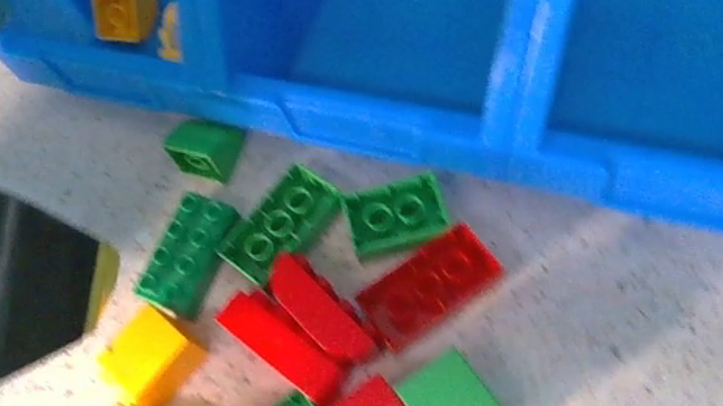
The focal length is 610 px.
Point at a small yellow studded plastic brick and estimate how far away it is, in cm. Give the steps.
Location: (150, 358)
Endpoints: (123, 389), (179, 330)
Span in pixels = √((179 − 123)² + (389 − 330)²) = 81 px
Actual span ≈ 3.8 cm
Depth = focal length × actual span ÷ span in pixels = 610 × 3.8 ÷ 81 = 28.6 cm
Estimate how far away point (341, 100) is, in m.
0.291
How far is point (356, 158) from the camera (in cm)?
34.4
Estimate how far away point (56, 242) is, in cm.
19.3
